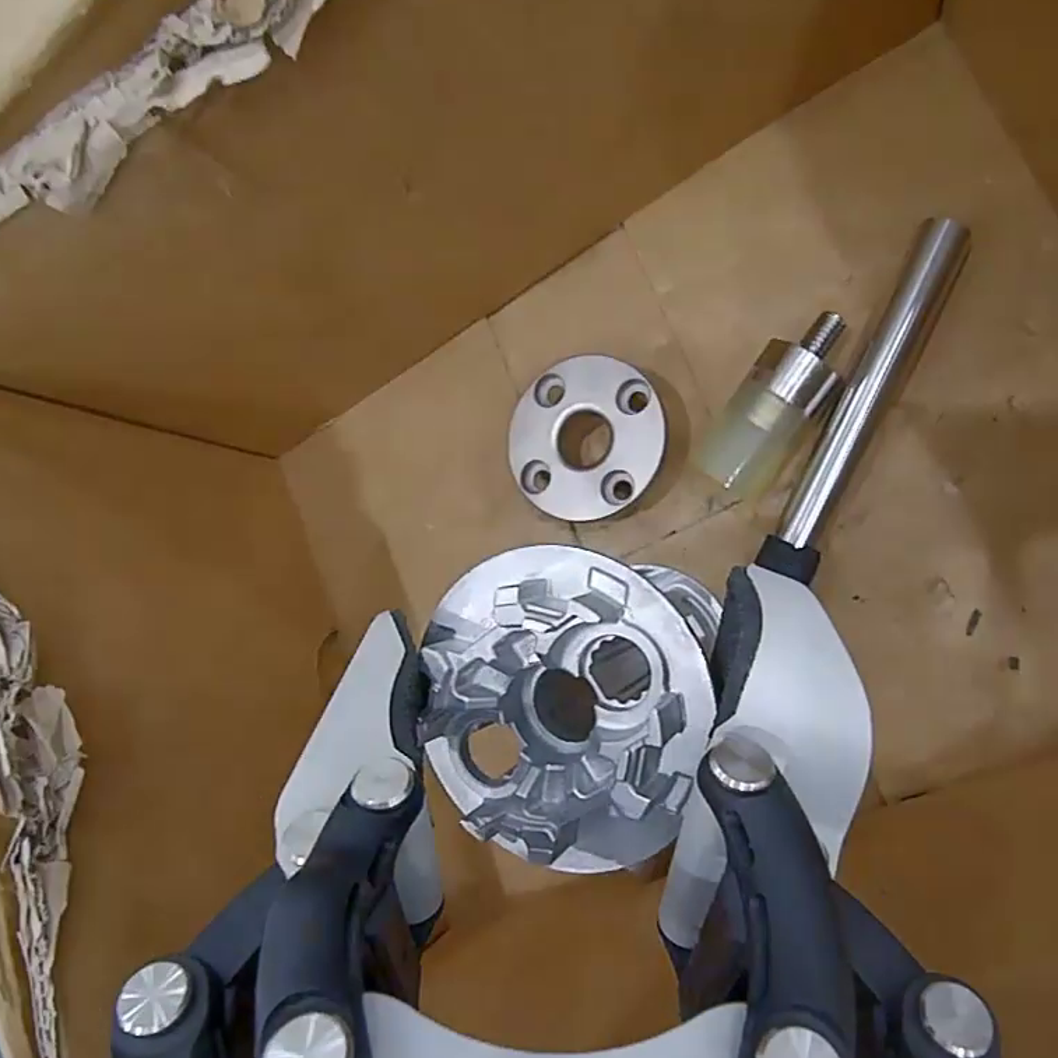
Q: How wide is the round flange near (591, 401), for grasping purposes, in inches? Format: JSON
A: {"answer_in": 2.2}
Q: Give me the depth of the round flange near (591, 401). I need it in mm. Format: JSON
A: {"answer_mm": 229}
